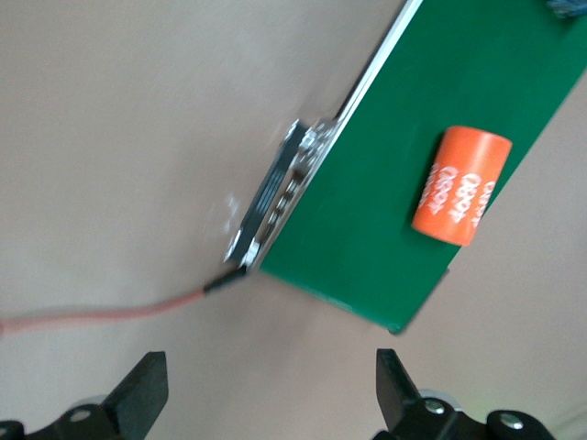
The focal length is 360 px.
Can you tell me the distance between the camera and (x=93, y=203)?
0.312 metres

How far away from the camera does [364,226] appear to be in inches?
11.32

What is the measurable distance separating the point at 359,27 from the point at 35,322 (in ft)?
1.323

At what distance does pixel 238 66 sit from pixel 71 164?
0.164 m

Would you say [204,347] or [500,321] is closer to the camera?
[204,347]

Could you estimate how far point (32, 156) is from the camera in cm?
29.2

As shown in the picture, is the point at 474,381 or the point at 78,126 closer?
the point at 78,126

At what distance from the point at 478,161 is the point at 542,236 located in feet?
0.748

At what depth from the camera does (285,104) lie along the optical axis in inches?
12.47

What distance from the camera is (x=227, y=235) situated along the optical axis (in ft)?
1.123

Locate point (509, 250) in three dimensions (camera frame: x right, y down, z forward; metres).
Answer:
(0.246, 0.031, 0.408)

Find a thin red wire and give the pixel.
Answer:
(110,314)

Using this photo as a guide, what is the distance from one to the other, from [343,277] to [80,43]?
11.04 inches

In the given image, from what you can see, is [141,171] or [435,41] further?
[141,171]

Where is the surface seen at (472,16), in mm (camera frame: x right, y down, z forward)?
(126, -148, 251)

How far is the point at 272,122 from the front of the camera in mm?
319

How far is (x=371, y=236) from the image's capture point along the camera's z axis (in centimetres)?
29.1

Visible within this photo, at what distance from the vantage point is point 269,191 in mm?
286
